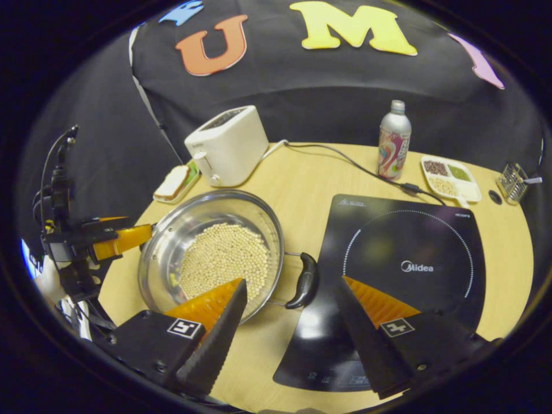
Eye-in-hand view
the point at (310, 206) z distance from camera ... 368 mm
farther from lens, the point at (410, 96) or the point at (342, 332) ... The point at (410, 96)
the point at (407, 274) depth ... 179 mm
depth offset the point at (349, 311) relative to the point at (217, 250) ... -224 mm
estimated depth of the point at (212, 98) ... 546 mm
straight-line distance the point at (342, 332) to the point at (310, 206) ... 267 mm
